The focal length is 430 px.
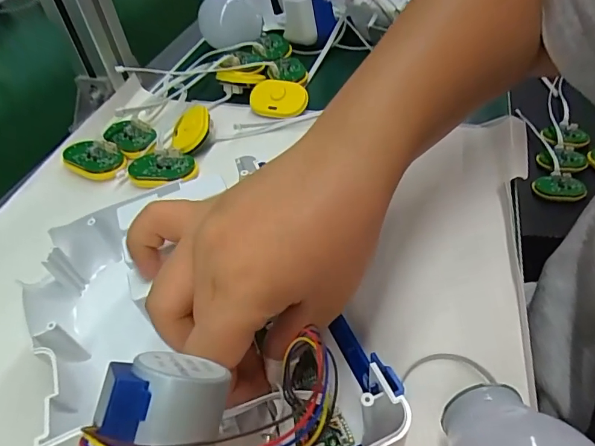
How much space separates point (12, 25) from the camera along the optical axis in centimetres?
75.4

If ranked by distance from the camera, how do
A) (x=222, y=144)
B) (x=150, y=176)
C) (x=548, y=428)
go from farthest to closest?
(x=222, y=144)
(x=150, y=176)
(x=548, y=428)

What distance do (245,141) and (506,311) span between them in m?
0.248

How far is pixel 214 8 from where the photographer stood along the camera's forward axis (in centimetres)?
47.5

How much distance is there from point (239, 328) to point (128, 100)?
1.093 ft

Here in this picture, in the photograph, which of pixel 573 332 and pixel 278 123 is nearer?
pixel 573 332

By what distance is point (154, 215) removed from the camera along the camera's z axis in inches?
7.36

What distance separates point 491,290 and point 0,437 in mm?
274

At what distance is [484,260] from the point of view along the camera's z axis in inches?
10.50

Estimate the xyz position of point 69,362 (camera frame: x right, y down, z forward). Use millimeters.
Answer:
(-115, 70, 220)

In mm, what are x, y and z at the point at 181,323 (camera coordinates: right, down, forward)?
(-48, 42, 181)

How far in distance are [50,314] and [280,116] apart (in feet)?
0.788

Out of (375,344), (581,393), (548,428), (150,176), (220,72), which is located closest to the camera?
(548,428)

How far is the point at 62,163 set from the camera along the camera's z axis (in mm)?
359

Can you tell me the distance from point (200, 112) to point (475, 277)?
10.25 inches

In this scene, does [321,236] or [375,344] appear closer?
[321,236]

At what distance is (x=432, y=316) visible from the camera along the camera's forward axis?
9.75 inches

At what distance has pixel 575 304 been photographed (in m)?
0.258

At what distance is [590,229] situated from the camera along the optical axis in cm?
23.5

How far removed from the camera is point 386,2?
0.414m

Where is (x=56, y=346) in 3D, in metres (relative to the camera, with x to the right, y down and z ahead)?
(-0.121, 0.062, 0.220)

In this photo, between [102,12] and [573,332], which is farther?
[102,12]
